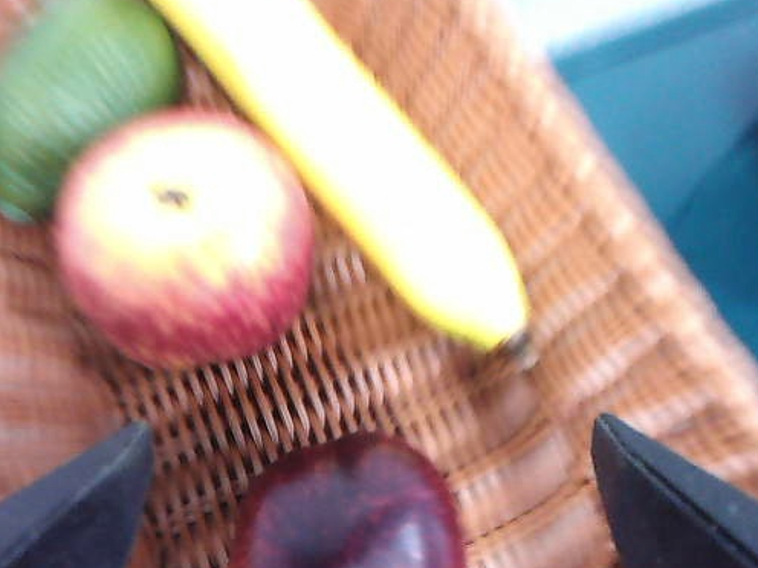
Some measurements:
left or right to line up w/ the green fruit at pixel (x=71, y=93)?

Left.

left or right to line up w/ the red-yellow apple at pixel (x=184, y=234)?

Left.

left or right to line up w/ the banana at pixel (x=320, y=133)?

Left.

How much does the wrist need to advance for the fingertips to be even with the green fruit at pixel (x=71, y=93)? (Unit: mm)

108 mm.

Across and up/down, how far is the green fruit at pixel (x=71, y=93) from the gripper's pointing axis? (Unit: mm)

Left 91 mm / up 48 mm.

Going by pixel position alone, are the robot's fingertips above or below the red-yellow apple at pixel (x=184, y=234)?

Below.

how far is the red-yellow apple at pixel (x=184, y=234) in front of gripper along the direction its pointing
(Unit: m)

0.061 m.

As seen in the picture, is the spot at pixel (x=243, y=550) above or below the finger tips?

Below.

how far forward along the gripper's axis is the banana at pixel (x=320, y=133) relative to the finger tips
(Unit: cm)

11.0 cm.

